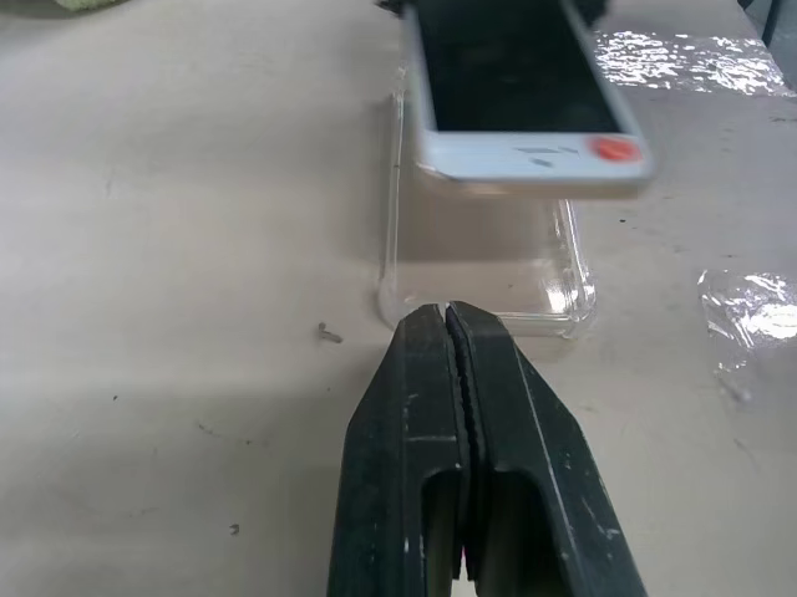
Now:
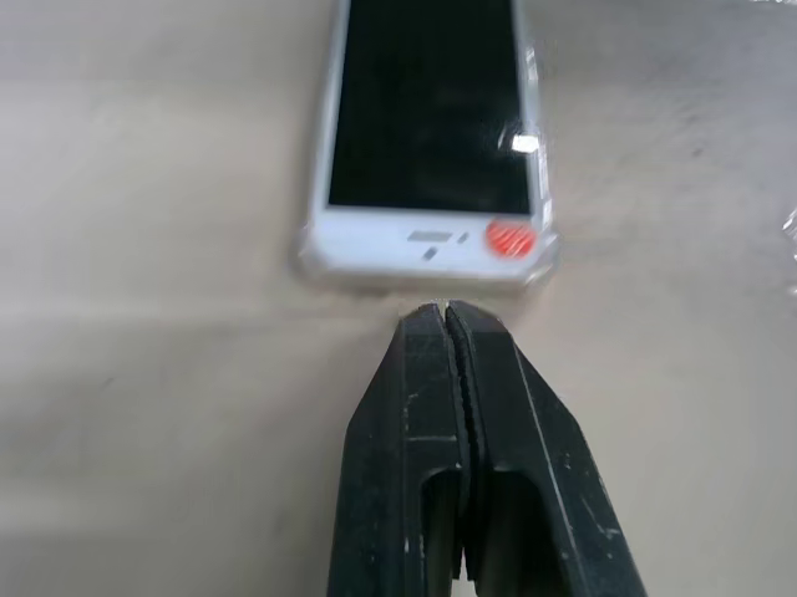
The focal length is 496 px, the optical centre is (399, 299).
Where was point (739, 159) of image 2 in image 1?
[653, 223]
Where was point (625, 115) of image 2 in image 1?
hidden
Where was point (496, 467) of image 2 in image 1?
on the gripper
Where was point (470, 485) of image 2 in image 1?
on the gripper
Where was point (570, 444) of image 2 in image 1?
on the gripper
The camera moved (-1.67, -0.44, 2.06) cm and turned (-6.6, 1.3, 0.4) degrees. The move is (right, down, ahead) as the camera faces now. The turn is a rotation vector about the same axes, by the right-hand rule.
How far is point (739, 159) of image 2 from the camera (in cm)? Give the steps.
In image 1: (653, 223)
Lens distortion: small
With the camera's turn undone = (653, 223) rotated by (6.6, -1.3, -0.4) degrees = (644, 163)
Shift in x = 644 − 739 = -95 px
Pixels from centre = 644 − 399 = 245 px
Depth = (focal length × move right − pixels from centre × move ahead) / shift = (496 × (-1.67) − 245 × 2.06) / (-95) = (-828.32 − 504.7) / (-95) = -1333.02 / (-95) = 14.0 cm
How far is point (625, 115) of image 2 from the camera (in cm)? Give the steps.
In image 1: hidden, so can't triangulate
Depth ≈ 14.5 cm
